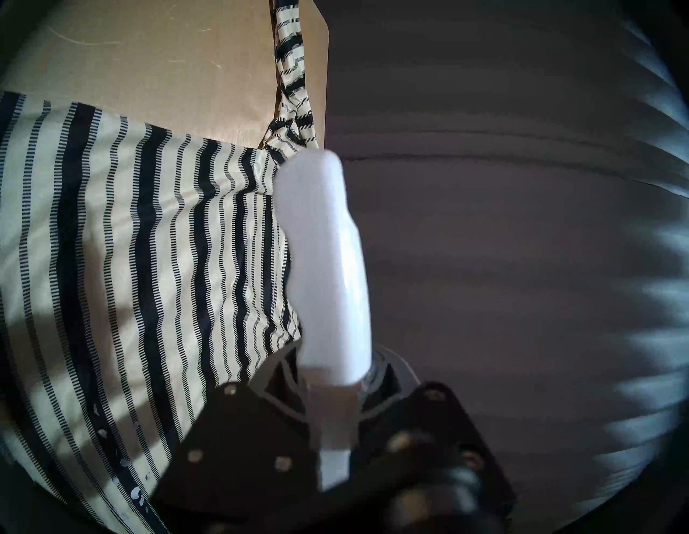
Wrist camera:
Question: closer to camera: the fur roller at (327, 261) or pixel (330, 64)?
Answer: the fur roller at (327, 261)

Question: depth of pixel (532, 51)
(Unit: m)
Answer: about 0.767 meters

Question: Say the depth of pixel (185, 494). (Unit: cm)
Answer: about 4.3 centimeters

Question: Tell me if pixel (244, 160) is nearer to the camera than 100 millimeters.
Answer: no

